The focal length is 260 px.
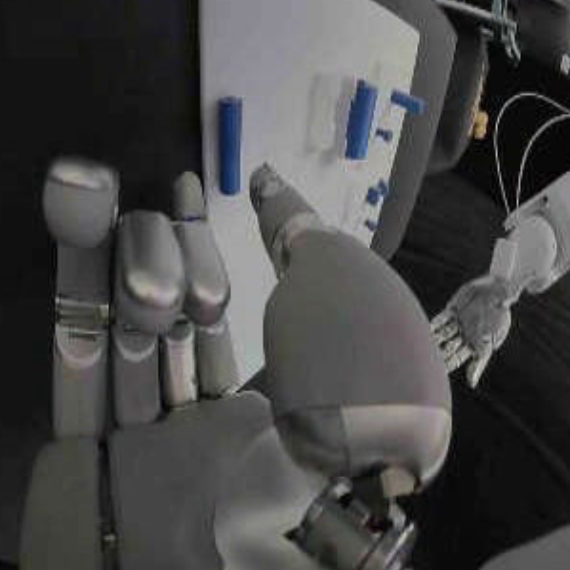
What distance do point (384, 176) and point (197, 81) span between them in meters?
0.372

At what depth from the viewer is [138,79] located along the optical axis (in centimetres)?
9.9

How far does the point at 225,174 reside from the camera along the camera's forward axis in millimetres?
151

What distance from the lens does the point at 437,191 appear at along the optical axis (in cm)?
237.6

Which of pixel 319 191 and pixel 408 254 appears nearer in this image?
pixel 319 191

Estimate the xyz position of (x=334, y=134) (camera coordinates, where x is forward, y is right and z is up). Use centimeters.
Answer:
(24.0, 5.3, 12.0)

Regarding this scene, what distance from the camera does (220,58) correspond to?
0.122 m

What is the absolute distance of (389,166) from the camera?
0.423 m

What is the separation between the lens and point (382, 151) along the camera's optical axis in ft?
1.177

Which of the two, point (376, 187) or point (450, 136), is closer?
point (376, 187)

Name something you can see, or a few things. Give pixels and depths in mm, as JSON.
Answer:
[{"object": "blue cylinder", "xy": [361, 121], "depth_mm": 226}, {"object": "short blue peg", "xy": [229, 145], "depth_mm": 140}]

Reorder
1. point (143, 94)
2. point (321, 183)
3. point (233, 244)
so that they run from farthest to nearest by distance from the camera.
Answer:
point (321, 183)
point (233, 244)
point (143, 94)

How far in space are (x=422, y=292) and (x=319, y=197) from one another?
4.909ft

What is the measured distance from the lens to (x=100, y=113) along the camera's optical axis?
9.3 cm

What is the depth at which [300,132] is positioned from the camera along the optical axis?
204 mm

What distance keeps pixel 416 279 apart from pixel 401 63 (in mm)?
1471

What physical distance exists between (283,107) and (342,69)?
84mm

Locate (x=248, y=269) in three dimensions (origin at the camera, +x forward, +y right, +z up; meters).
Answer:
(0.230, -0.032, 0.011)
